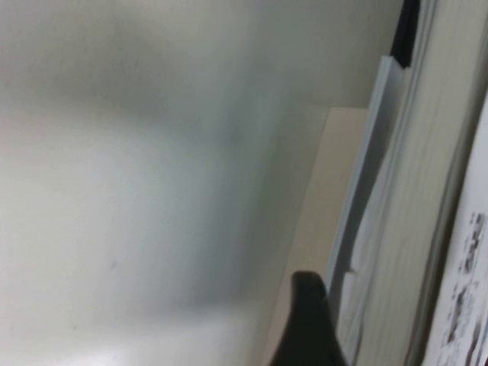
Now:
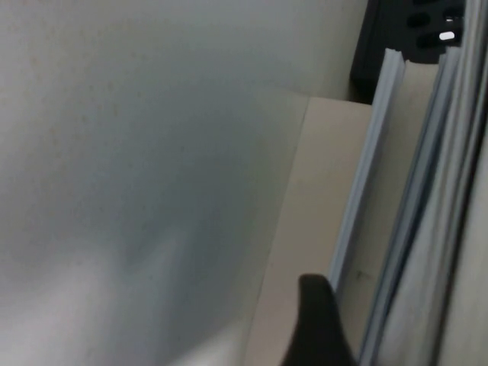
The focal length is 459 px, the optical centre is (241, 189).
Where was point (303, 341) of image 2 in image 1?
on the gripper
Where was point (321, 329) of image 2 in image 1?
on the gripper
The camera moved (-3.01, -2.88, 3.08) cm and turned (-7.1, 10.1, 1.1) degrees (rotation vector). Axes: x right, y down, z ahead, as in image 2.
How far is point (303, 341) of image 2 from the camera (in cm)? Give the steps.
Match in image 1: it moves with the camera, so can't triangulate
Estimated depth ≈ 8.1 cm
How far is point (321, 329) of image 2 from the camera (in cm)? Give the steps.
Match in image 1: it moves with the camera, so can't triangulate
Estimated depth ≈ 8.4 cm
